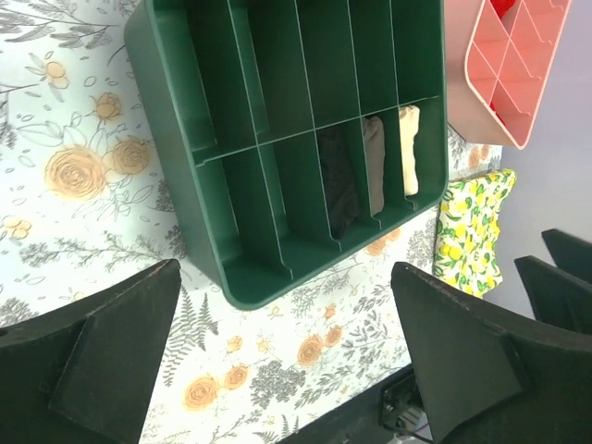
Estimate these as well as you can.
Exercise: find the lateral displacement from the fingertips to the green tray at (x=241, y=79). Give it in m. Left: 0.033 m.
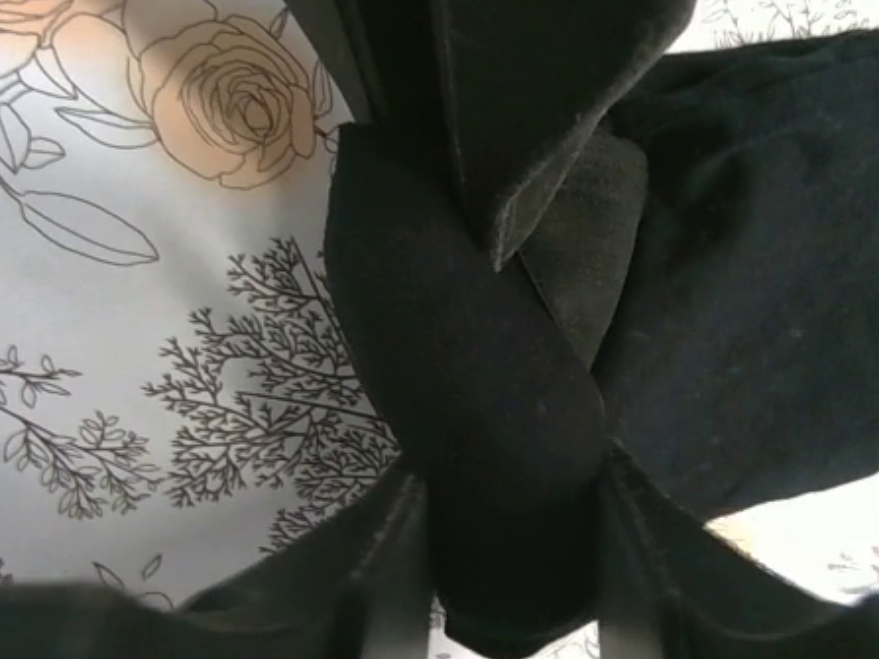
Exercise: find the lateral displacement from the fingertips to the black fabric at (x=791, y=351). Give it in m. Right: 0.058 m.
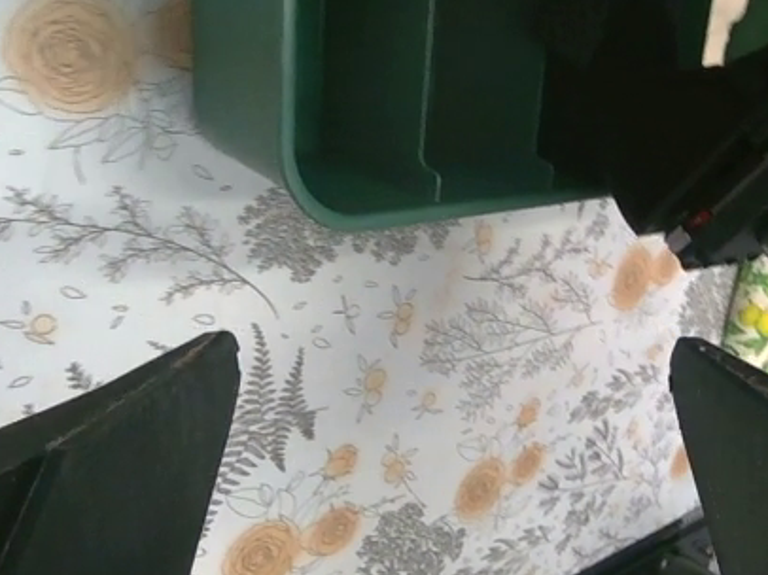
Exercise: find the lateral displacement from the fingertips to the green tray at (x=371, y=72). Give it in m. Left: 0.031 m.
